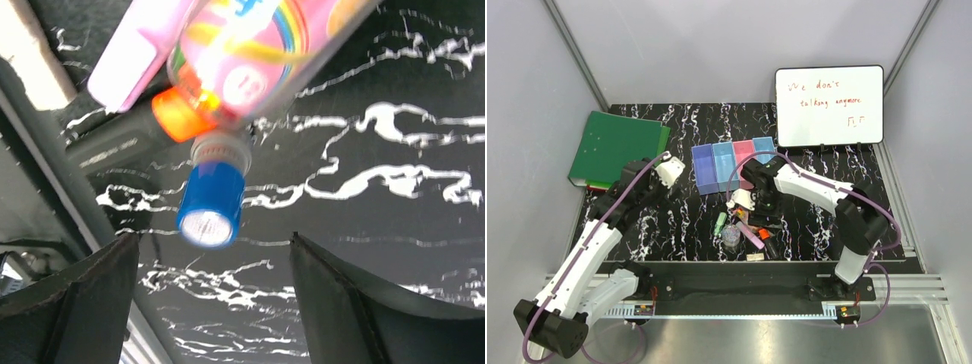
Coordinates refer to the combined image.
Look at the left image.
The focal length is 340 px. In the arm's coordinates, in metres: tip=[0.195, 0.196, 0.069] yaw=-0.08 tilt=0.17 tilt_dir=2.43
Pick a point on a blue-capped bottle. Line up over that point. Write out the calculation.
Blue-capped bottle: pixel (210, 202)
Where the gripper would land: (211, 240)
Offset right in the picture ≈ -0.001 m
Offset up in the picture ≈ 0.021 m
Picture right, in the arm's axes = (cos(yaw), sin(yaw)) = (cos(-0.08), sin(-0.08)) = (0.997, -0.080)
Picture up, in the arm's axes = (-sin(yaw), cos(yaw)) = (0.080, 0.997)
Move = offset right × picture right + offset up × picture up = -0.001 × (0.997, -0.080) + 0.021 × (0.080, 0.997) = (0.001, 0.021) m
Goal = tip + move = (0.195, 0.196) + (0.001, 0.021) = (0.196, 0.217) m
Length of the move = √(0.001² + 0.021²) = 0.021 m
Lined up before the move (within 0.02 m)? 0.021 ≥ 0.02, so no
